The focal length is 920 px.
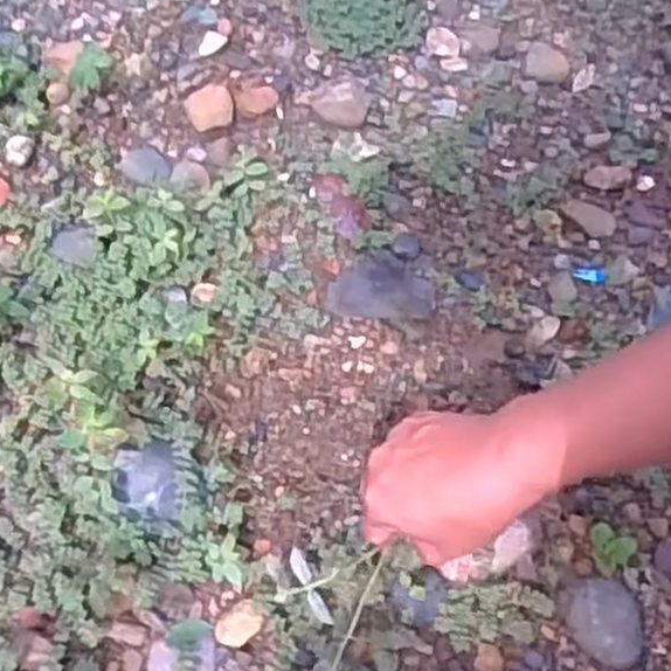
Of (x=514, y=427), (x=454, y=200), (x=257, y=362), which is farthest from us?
(x=454, y=200)

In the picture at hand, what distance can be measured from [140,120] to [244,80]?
0.093 m

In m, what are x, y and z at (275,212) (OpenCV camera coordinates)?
(-0.046, -0.094, 0.697)

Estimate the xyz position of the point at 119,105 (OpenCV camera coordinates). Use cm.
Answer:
(-18.0, -19.2, 76.3)

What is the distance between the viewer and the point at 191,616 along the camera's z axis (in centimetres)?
54.6

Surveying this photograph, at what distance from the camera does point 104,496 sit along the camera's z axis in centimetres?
53.4

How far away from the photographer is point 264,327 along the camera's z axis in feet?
2.126

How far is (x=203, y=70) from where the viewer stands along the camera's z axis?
775 mm

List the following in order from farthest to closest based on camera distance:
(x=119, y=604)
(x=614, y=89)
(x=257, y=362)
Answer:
(x=614, y=89) > (x=257, y=362) > (x=119, y=604)

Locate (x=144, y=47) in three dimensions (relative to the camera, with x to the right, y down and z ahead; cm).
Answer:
(-16.7, -25.1, 79.7)

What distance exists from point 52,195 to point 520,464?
43.3 centimetres

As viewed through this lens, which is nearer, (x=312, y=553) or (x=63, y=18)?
(x=312, y=553)

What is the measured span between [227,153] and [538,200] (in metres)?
0.248

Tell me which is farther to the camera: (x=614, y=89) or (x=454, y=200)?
(x=614, y=89)

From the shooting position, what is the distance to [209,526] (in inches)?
21.88

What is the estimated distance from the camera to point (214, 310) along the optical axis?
2.134 feet

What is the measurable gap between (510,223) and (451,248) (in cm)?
5.1

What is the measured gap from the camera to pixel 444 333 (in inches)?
25.91

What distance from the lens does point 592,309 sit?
67.5cm

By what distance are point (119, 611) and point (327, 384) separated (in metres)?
0.202

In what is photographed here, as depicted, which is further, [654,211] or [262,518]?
[654,211]

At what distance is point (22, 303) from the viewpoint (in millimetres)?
637

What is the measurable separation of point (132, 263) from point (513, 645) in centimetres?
35.7
